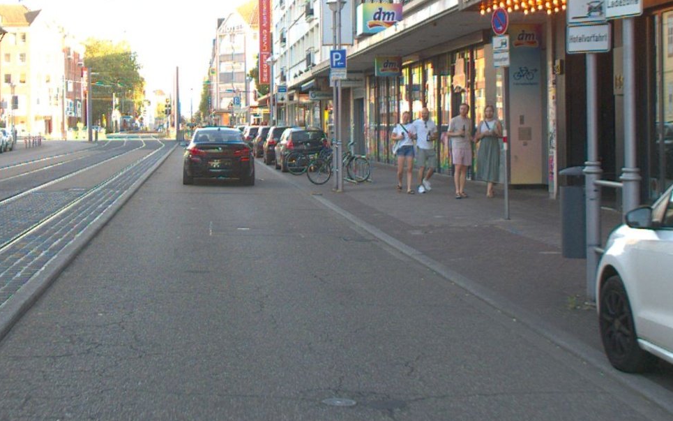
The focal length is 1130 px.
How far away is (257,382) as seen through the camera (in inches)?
274

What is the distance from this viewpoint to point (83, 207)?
65.8 ft

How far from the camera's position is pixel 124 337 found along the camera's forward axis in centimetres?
815

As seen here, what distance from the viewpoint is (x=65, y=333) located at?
838 centimetres

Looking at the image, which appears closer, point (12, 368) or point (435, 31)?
point (12, 368)

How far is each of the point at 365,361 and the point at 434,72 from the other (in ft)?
91.6

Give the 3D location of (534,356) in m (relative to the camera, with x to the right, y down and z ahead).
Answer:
(1.33, 0.93, 7.90)

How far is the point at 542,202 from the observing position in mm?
21015

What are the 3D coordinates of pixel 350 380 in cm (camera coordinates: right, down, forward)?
(8, 99, 705)

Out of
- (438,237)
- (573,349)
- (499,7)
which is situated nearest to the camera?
(573,349)

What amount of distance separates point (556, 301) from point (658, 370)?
2.80m

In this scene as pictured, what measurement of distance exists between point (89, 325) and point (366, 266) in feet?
15.4

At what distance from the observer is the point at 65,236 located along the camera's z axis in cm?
1471

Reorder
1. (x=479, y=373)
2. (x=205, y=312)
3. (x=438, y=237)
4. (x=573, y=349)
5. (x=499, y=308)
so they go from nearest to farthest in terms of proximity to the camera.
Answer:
1. (x=479, y=373)
2. (x=573, y=349)
3. (x=205, y=312)
4. (x=499, y=308)
5. (x=438, y=237)

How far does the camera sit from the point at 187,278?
11.4 metres

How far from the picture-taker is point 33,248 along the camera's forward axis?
13240 mm

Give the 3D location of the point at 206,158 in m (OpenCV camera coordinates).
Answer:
(-3.25, -1.24, 28.14)

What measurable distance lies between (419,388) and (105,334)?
8.64 ft

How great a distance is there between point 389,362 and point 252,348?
956mm

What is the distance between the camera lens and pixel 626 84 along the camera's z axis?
18175 millimetres

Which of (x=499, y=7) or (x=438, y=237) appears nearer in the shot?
(x=438, y=237)

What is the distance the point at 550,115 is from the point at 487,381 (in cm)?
1559

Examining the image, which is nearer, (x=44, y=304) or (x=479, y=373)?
(x=479, y=373)
